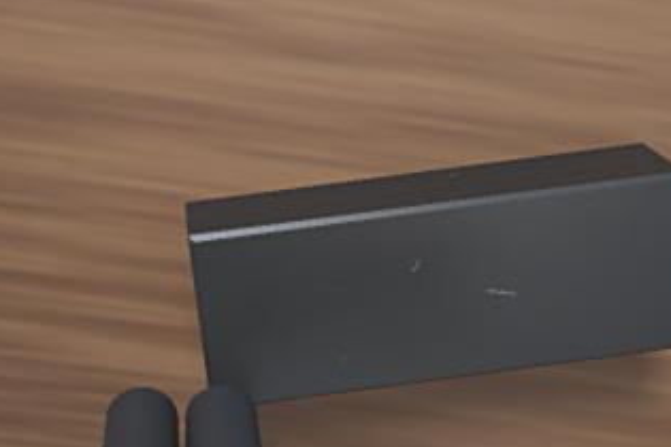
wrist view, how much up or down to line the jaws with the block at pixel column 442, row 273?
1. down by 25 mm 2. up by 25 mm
2

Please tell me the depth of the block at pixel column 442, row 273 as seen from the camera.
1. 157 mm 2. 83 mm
1

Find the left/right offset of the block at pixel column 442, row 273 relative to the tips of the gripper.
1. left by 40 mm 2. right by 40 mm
2

